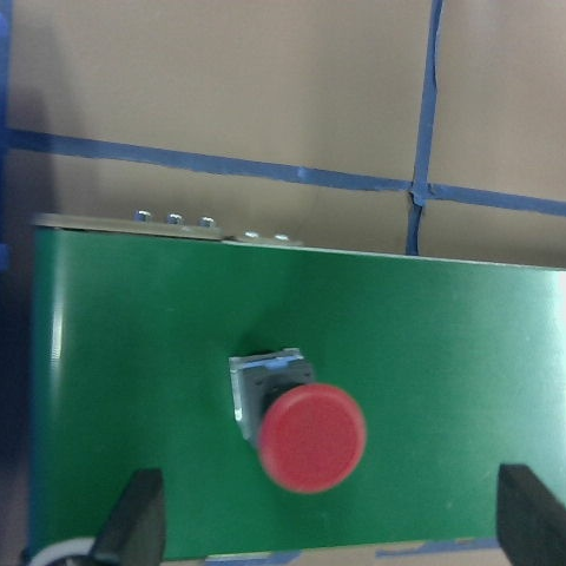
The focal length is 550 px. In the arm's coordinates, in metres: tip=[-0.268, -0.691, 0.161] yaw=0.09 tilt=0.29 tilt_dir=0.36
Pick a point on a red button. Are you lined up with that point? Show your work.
Red button: pixel (313, 433)
Spot straight below the gripper: (283, 433)
Offset right in the picture ≈ 0.012 m
Offset up in the picture ≈ -0.001 m
Picture right, in the arm's axes = (cos(yaw), sin(yaw)) = (cos(0.09), sin(0.09)) = (0.996, 0.090)
Picture up, in the arm's axes = (-sin(yaw), cos(yaw)) = (-0.090, 0.996)
Move = offset right × picture right + offset up × picture up = 0.012 × (0.996, 0.090) + (-0.001) × (-0.090, 0.996) = (0.012, 0.000) m
Goal = tip + move = (-0.268, -0.691) + (0.012, 0.000) = (-0.256, -0.691) m
Distance to move = √(0.012² + 0.000²) = 0.012 m
Lined up (within 0.02 m)? 0.012 < 0.02, so yes
